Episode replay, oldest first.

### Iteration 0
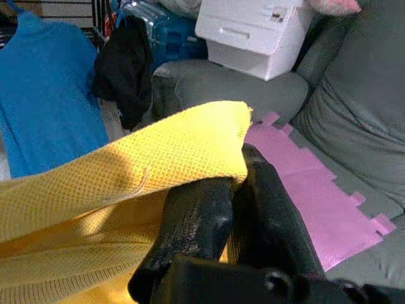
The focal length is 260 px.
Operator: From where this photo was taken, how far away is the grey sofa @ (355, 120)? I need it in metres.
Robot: Roughly 0.868 metres from the viewpoint.
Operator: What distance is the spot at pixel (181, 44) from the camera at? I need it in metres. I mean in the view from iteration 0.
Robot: Depth: 1.097 metres.

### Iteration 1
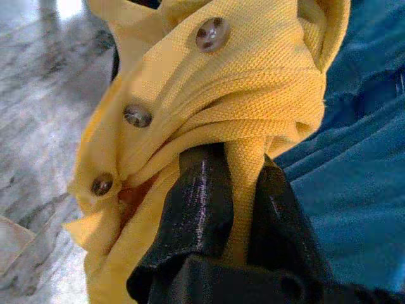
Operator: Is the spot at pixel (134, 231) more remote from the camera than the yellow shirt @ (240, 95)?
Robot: Yes
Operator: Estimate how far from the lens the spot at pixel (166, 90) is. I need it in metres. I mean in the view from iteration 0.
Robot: The depth is 1.016 metres.
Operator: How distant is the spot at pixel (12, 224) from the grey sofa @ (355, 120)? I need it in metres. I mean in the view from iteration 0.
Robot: 0.988 metres
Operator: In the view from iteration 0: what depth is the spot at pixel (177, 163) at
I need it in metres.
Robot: Somewhere near 0.062 metres.
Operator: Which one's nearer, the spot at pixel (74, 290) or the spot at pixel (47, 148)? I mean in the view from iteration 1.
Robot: Should be the spot at pixel (74, 290).
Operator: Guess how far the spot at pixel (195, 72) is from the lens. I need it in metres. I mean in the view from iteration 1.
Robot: The depth is 0.080 metres.
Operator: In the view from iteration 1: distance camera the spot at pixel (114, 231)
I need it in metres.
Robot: Looks like 0.118 metres.
